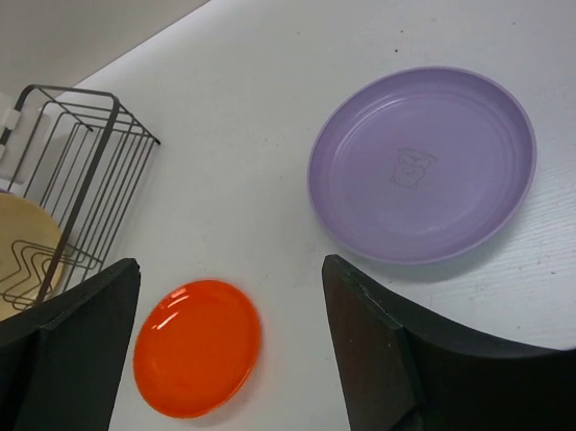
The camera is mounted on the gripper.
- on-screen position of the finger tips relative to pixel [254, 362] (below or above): above
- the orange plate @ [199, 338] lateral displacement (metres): left: 0.05
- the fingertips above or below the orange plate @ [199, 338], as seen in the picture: above
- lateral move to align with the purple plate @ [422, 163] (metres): right: 0.17
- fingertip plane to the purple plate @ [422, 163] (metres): 0.20
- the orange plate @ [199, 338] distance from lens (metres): 0.47
